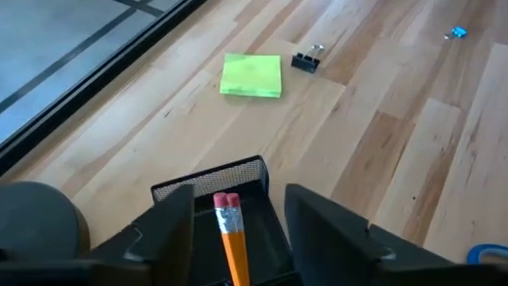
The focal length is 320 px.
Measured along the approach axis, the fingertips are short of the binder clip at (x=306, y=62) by 13.0 inches.
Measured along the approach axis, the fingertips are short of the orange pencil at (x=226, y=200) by 1.9 inches.
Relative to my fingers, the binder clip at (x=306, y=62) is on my right.
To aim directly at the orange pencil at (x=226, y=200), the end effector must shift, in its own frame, down.
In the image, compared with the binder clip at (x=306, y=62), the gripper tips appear lower.
